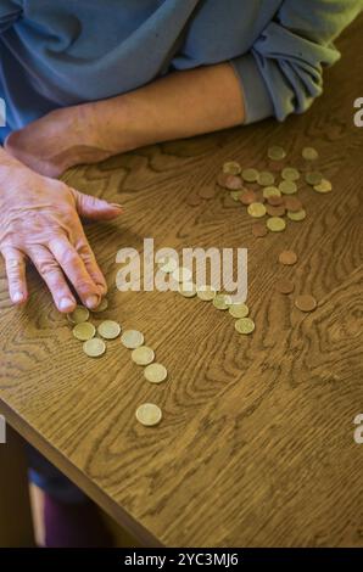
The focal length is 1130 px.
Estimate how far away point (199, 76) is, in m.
1.47
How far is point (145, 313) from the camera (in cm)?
127.6
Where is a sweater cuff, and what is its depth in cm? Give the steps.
Position in the image: (252, 89)
Opposite edges: (243, 56), (262, 118)
Size in the image = sqrt((262 - 243)^2 + (118 - 56)^2) = 65 px
Physical size ≈ 8.5 cm
Distance = focal length * physical size / size in the image = 1130 * 8.5 / 65 = 147.8 cm
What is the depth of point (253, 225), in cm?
137.6
